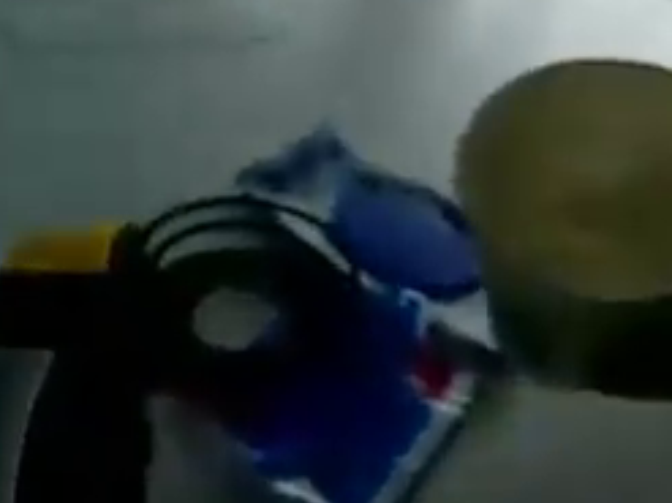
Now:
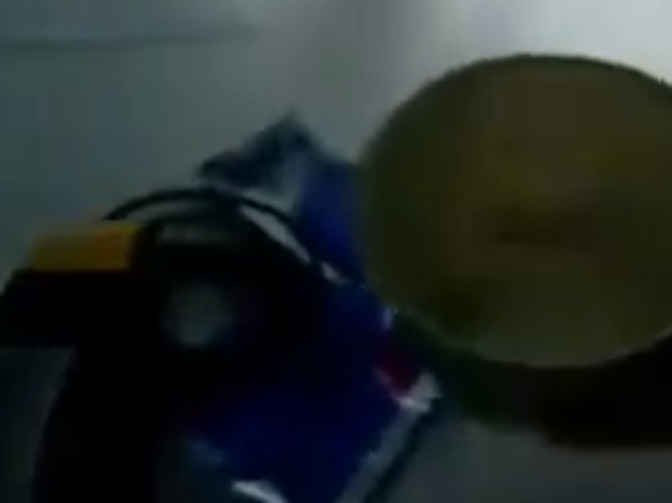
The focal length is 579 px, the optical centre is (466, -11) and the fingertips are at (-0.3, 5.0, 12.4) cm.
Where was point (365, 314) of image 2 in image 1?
[401, 321]
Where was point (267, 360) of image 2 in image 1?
[306, 364]
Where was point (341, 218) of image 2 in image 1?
[377, 225]
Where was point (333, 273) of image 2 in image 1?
[370, 280]
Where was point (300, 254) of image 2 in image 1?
[337, 261]
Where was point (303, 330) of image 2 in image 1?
[337, 337]
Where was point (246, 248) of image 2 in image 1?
[281, 255]
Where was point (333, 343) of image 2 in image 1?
[367, 350]
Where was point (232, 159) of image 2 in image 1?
[269, 165]
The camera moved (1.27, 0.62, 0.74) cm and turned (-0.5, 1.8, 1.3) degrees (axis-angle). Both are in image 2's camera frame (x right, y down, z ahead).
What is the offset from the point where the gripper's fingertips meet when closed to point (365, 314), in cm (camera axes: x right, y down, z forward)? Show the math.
Same point in image 1: (401, 321)
Lens distortion: too large to triangulate
Depth by eye ~ 25.0 cm
Right of the camera ~ -5.0 cm
Down from the camera ~ 16.0 cm
From the fingertips = (right, down, depth) - fingertips = (-5.0, 16.0, 25.0) - (-0.3, 5.0, 12.4) = (-4.7, 11.0, 12.6) cm
Would closing now pinch that exact spot? no
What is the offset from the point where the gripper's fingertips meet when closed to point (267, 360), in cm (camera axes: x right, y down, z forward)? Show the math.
Same point in image 1: (306, 364)
Lens distortion: too large to triangulate
Depth by eye ~ 21.7 cm
Right of the camera ~ -9.2 cm
Down from the camera ~ 17.3 cm
From the fingertips = (right, down, depth) - fingertips = (-9.2, 17.3, 21.7) - (-0.3, 5.0, 12.4) = (-8.9, 12.3, 9.3) cm
Would closing now pinch that exact spot? no
